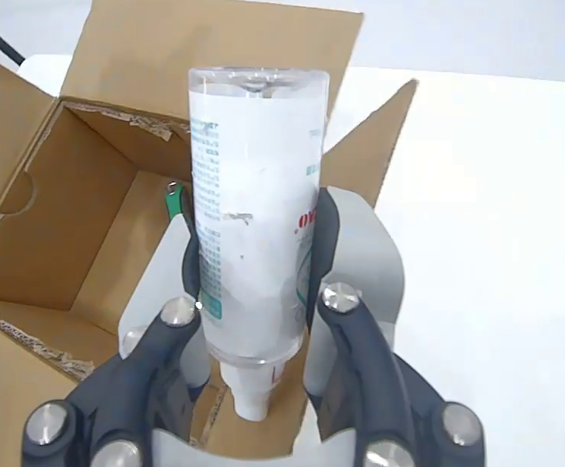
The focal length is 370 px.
Prompt: From this vantage point, how far off is point [519, 144] (inches)? Return JSON.
Response: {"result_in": 15.7}

Prompt: farther from camera: point [62, 324] or point [544, 364]? Return JSON.
Response: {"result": "point [62, 324]"}

Prompt: Let me know the depth of point [397, 220]. Answer in inches. Return JSON.
Response: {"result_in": 16.2}

Prompt: What depth does the camera see point [495, 4] at (inches)? Return JSON.
Response: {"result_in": 47.0}

Prompt: Could you estimate how far point [463, 316] is from the camera (inches)? Return JSON.
Response: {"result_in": 14.6}

